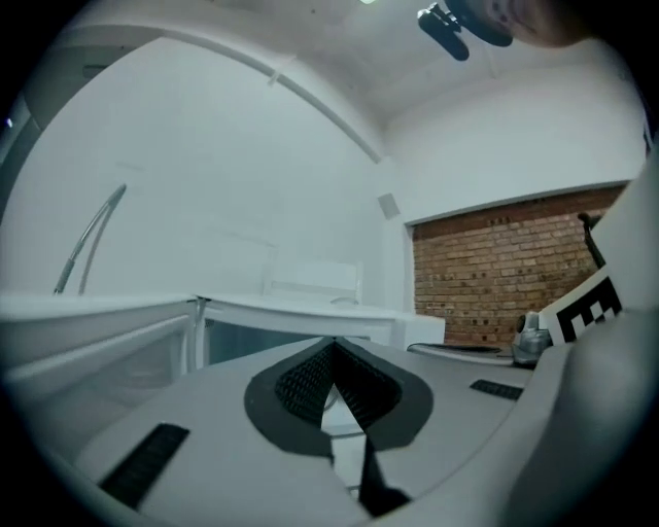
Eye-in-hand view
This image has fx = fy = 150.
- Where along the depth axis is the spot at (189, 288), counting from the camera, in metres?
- 0.424 m.
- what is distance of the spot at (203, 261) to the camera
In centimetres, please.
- 46.5 cm.
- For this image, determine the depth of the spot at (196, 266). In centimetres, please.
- 44.7 cm.
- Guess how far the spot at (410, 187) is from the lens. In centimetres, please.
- 134.9 cm.
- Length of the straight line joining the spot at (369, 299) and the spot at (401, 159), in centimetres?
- 156.4 cm.
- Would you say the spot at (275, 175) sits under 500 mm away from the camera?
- Nope.
